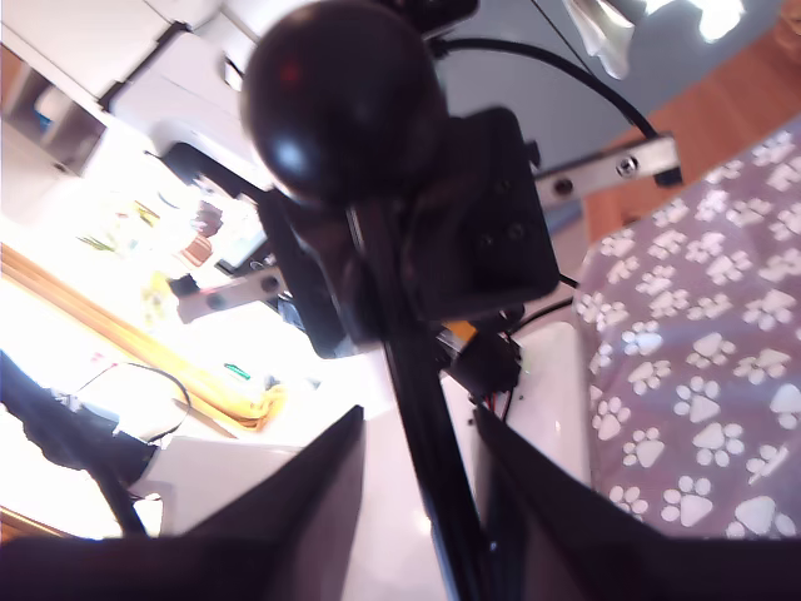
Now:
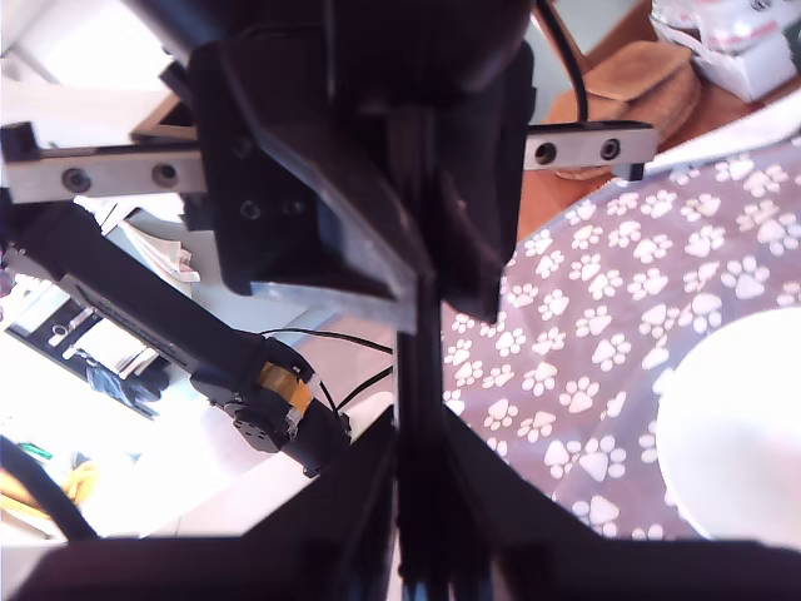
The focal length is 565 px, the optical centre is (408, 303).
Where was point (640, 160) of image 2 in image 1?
moved
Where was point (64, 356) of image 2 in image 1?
hidden
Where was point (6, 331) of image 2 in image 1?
[214, 264]
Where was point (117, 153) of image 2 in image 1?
moved
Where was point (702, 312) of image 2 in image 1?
out of view
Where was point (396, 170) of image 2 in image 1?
moved
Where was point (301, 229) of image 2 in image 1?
moved
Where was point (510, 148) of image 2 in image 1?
moved
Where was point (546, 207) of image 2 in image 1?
[783, 106]
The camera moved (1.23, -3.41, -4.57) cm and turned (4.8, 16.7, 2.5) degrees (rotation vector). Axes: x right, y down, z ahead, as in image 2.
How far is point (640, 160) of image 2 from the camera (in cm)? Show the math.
Match in image 1: it moved, so can't triangulate
Depth ≈ 17.1 cm
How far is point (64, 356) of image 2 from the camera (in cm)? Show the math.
Match in image 1: hidden, so can't triangulate
Depth ≈ 261.6 cm
